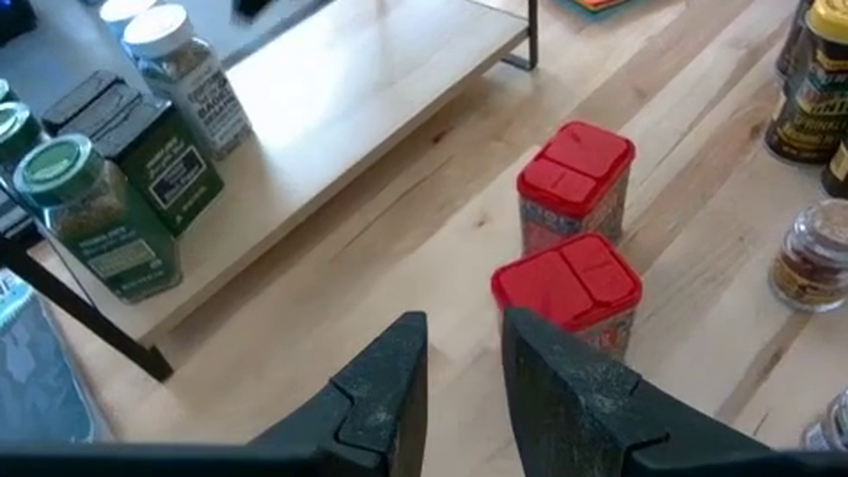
Input: Work out how far the lid near (584, 158) is from the camera's viewpoint. Report lengths in inches. Roughly is fine. Number only.
Output: 13
Input: Which way, and how far, should the hand shift sideways to be centered on the green-lidded spice jar near (94, 213), in inches? Roughly is fine.
Output: left by 7
Input: Along the approach vector, what's the offset from the TCP to the green-lidded spice jar near (94, 213), in inches? Roughly is fine. Number only.
Output: 8
